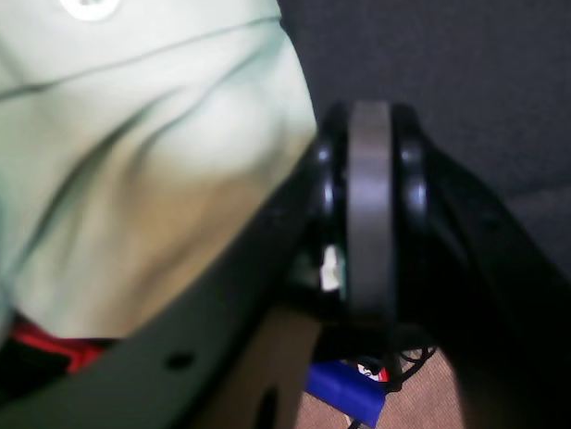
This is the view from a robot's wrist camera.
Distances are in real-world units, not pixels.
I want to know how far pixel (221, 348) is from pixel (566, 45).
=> I'd say 14.9 cm.
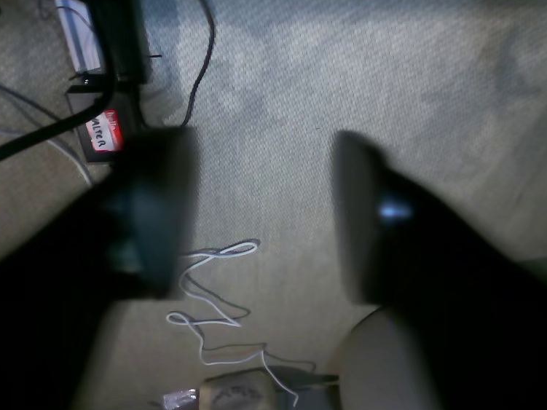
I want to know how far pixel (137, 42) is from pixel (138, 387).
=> I'd say 107.0 cm.
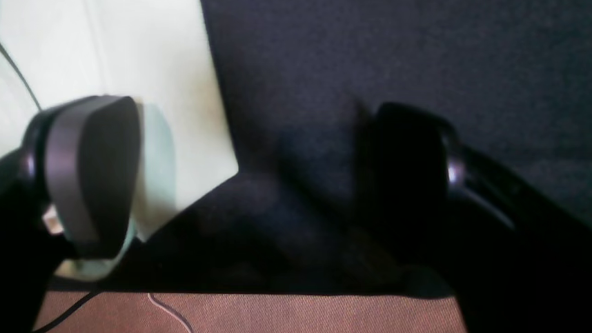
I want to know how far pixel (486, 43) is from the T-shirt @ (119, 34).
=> I'd say 12.3 cm.
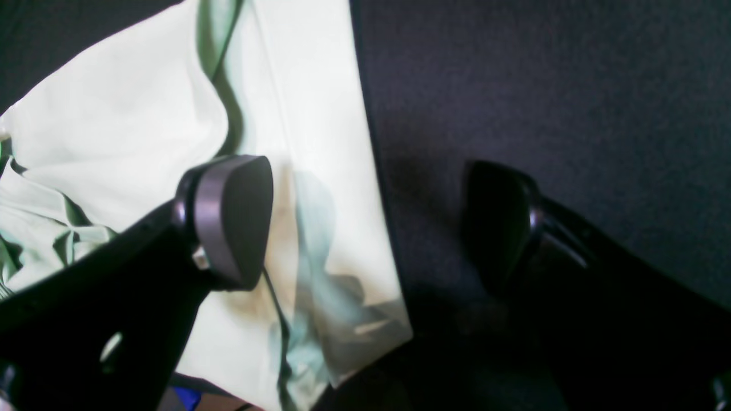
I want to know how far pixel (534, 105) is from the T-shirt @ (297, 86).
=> I'd say 9.2 cm.
